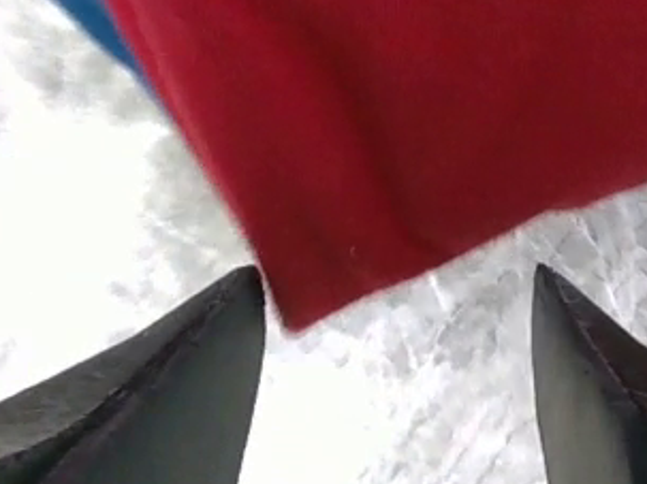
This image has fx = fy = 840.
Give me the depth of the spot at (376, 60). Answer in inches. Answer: In this image, the depth of the spot at (376, 60) is roughly 6.7 inches.
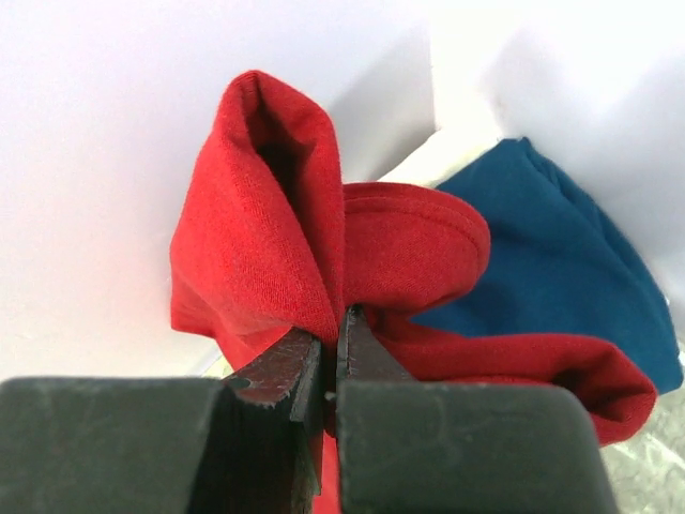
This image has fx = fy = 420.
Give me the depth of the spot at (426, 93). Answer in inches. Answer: In this image, the depth of the spot at (426, 93) is roughly 13.7 inches.
